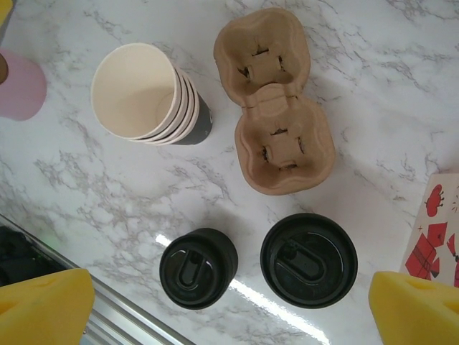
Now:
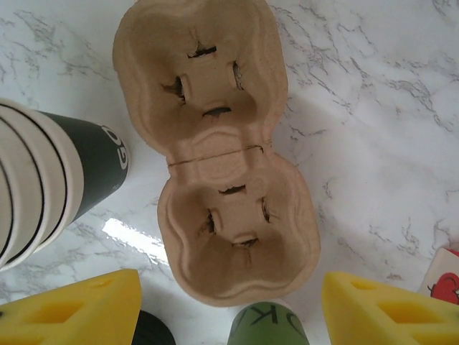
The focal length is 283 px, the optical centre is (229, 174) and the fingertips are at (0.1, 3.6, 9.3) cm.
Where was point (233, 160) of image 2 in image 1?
[279, 101]
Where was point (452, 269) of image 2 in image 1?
[439, 182]
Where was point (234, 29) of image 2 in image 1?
[279, 36]
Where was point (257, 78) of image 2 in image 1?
[293, 58]
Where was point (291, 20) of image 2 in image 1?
[314, 32]
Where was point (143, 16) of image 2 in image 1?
[231, 30]
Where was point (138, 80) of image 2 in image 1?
[226, 62]
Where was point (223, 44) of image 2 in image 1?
[272, 46]
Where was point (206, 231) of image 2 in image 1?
[262, 157]
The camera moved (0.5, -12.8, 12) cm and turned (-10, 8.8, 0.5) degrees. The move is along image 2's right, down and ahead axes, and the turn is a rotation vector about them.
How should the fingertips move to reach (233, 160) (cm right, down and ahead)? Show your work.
In image 1: (279, 101)
Lens distortion: small
Without the rotation = (279, 101) rotated by (10, -8.8, -0.5) degrees = (236, 47)
Parallax in y = 47 - 160 = -113 px
Pixels from centre = 47 - 174 = -127 px
Depth = (focal length * move down - pixels from centre * move ahead) / parallax = (283 * (-12.8) - (-127) * 12) / (-113) = (-3622.4 - (-1524)) / (-113) = -2098.4 / (-113) = 18.6 cm
Right of the camera = (x - centre x) * depth / focal length = (233 - 229) * 18.6 / 283 = 0.3 cm
Down from the camera = (y - centre y) * depth / focal length = (160 - 174) * 18.6 / 283 = -0.9 cm
From the fingertips = (right, down, depth) - fingertips = (0.3, -0.9, 18.6) - (0.1, 3.6, 9.3) = (0.2, -4.5, 9.3) cm
Would the fingertips close on that exact spot? no
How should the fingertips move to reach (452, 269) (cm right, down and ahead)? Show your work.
In image 1: (439, 182)
Lens distortion: small
Without the rotation = (439, 182) rotated by (10, -8.8, -0.5) degrees = (380, 132)
Parallax in y = 132 - 269 = -137 px
Pixels from centre = 132 - 174 = -42 px
Depth = (focal length * move down - pixels from centre * move ahead) / parallax = (283 * (-12.8) - (-42) * 12) / (-137) = (-3622.4 - (-504)) / (-137) = -3118.4 / (-137) = 22.8 cm
Right of the camera ~ 18.2 cm
Down from the camera ~ 7.7 cm
From the fingertips = (right, down, depth) - fingertips = (18.2, 7.7, 22.8) - (0.1, 3.6, 9.3) = (18.1, 4.1, 13.5) cm
Would the fingertips close on that exact spot? no
